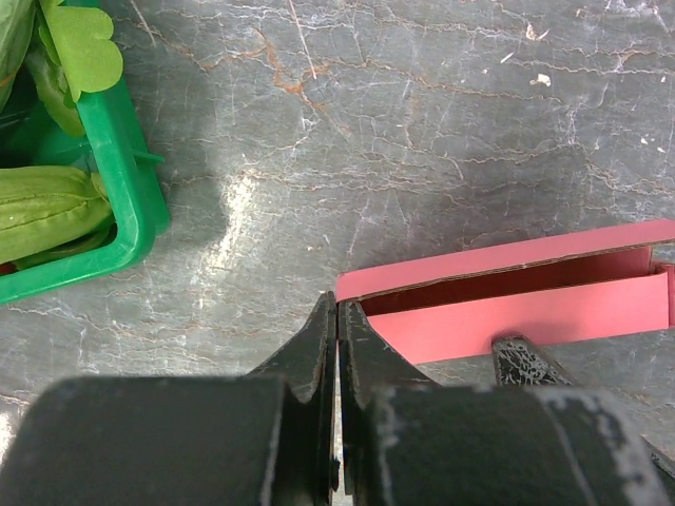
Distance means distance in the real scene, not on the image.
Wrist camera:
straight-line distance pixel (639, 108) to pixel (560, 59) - 5.1 cm.
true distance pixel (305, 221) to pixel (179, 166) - 7.7 cm.
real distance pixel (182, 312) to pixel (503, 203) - 19.2 cm.
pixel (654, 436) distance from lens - 24.1 cm.
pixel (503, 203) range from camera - 22.8 cm.
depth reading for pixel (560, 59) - 21.9 cm.
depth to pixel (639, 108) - 22.1 cm.
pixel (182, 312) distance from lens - 23.9 cm.
